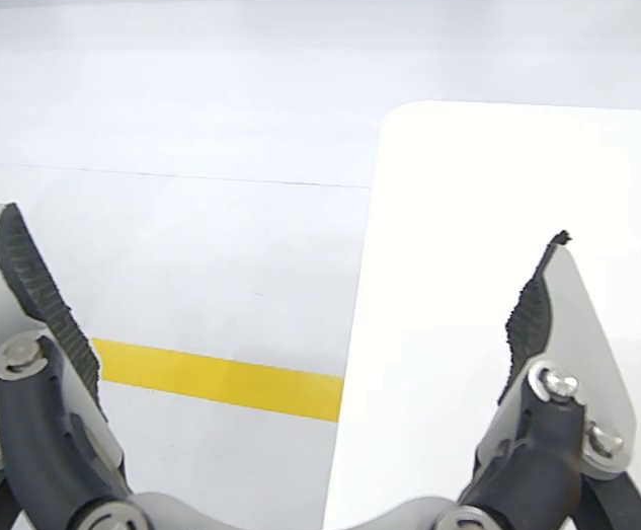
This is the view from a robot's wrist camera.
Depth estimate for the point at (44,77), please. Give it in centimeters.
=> 195.8 centimeters, roughly.
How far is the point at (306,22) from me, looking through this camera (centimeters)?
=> Somewhere near 208.7 centimeters.
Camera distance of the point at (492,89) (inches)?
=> I'd estimate 65.6 inches.
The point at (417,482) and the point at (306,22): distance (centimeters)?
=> That's roughly 217.9 centimeters.
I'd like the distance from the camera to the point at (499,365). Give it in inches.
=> 12.2 inches, roughly.
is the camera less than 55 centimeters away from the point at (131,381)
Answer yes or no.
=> no
